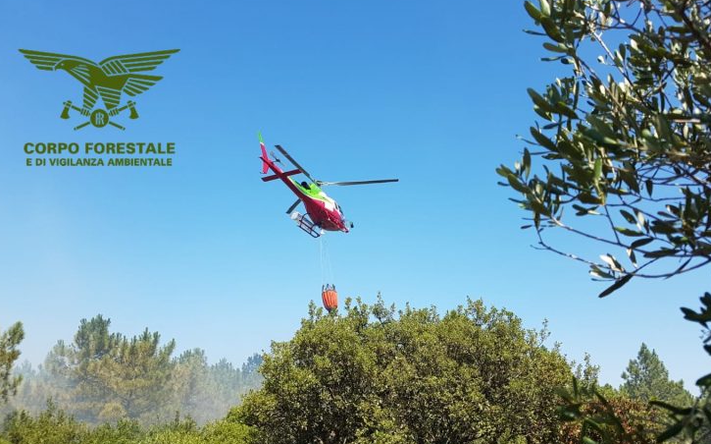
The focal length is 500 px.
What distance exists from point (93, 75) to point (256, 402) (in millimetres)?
19191

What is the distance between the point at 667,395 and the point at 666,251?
86.7 m

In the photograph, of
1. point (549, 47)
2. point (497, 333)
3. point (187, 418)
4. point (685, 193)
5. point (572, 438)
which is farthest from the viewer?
point (187, 418)

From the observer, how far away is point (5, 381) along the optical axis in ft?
111

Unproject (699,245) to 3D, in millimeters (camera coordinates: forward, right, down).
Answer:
(3815, 2618, 176)

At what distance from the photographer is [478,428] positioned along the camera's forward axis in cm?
2039

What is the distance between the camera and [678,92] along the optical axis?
5164mm

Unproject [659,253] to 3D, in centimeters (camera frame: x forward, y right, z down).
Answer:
(396, 240, 25)

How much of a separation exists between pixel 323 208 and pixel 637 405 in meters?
20.3

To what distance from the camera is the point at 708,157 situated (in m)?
3.67

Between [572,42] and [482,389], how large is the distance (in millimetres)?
19697

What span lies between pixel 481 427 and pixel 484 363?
9.57ft

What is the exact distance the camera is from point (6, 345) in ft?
108

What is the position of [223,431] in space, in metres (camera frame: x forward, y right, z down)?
(24.66, -6.53, 10.32)

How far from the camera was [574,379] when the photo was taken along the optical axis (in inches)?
156

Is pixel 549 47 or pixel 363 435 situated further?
pixel 363 435

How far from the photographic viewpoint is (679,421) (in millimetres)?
3329

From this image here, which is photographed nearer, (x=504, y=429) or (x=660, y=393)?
(x=504, y=429)

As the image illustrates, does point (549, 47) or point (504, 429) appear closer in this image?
point (549, 47)

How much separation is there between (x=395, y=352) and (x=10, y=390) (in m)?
28.0

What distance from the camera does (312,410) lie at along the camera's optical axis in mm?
22603

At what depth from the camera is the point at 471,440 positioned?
21188 millimetres

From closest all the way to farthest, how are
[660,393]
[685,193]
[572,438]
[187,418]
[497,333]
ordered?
[685,193]
[572,438]
[497,333]
[187,418]
[660,393]
